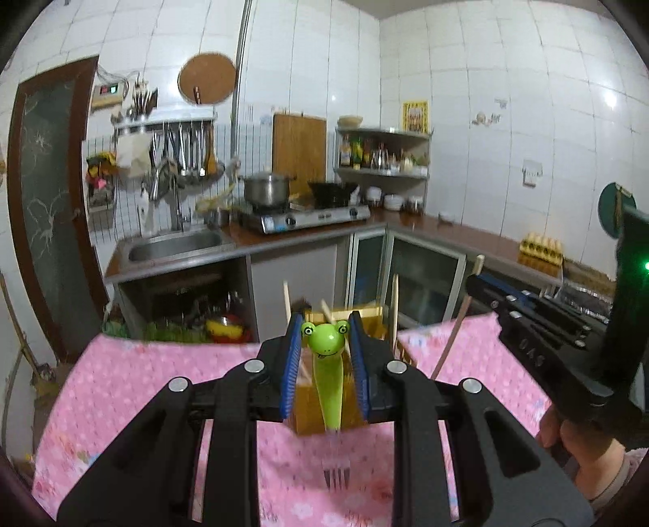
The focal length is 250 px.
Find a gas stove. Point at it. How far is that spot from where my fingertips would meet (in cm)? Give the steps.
Where the fingertips would meet: pixel (323, 323), depth ≈ 13.1 cm
Gas stove: pixel (269, 222), depth ≈ 110.8 cm
Ahead = object depth − fingertip depth = 110.8 − 13.1 = 97.7 cm
Right of the fingertips ≈ -24.9 cm
Down from the fingertips ≈ -19.8 cm
Total distance = √(ahead² + right² + down²) = √(97.7² + (-24.9)² + (-19.8)²) = 102.7 cm
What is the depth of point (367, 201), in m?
1.997
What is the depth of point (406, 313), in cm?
157.9
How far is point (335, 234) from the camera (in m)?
1.274
